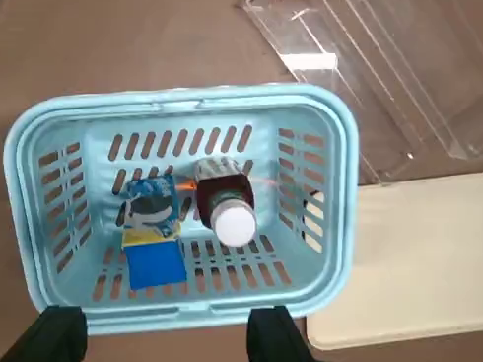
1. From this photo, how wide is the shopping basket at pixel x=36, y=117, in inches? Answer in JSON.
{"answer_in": 12.6}
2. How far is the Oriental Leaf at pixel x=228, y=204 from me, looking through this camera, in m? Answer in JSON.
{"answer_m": 0.340}
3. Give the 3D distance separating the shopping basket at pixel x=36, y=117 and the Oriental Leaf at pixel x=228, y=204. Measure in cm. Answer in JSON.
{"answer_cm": 18.2}
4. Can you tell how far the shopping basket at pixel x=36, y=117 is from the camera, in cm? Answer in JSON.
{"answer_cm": 32.7}
